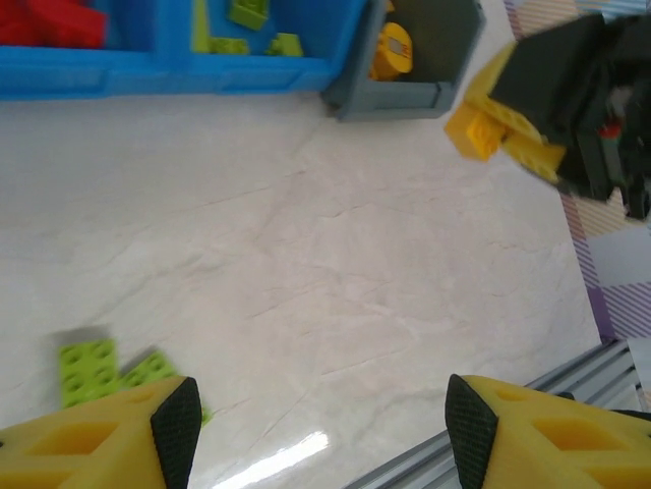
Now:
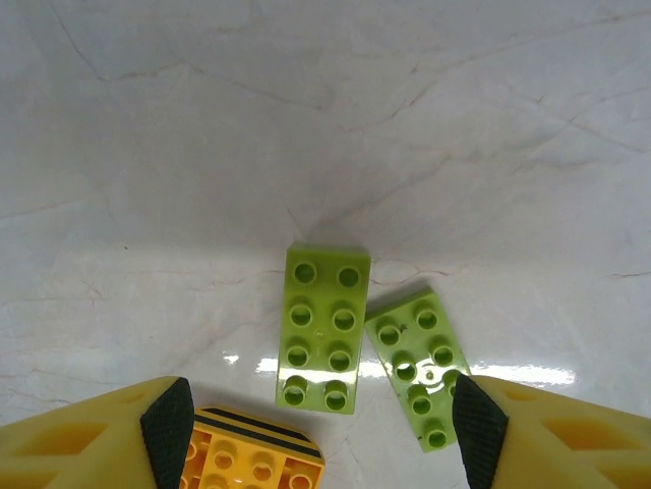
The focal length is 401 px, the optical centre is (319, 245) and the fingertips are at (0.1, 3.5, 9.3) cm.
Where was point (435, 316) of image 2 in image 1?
[160, 363]
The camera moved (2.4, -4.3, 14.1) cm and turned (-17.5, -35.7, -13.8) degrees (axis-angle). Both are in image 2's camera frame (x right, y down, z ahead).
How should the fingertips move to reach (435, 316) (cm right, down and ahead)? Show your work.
Match in image 1: (160, 363)
Lens distortion: small
Corrected for the turn = (160, 363) rotated by (17.5, 35.7, 13.8) degrees = (413, 224)
Disparity in y = 224 - 316 = -92 px
Pixels from centre = 224 - 245 = -21 px
Depth = (focal length · move down - pixels from centre · move ahead) / disparity = (401 · (-4.3) - (-21) · 14.1) / (-92) = (-1724.3 - (-296.1)) / (-92) = -1428.2 / (-92) = 15.5 cm
Right of the camera = (x - centre x) · depth / focal length = (435 - 319) · 15.5 / 401 = 4.5 cm
Down from the camera = (y - centre y) · depth / focal length = (316 - 245) · 15.5 / 401 = 2.7 cm
From the fingertips = (right, down, depth) - fingertips = (4.5, 2.7, 15.5) - (0.1, 3.5, 9.3) = (4.4, -0.8, 6.2) cm
Between the fingers? no
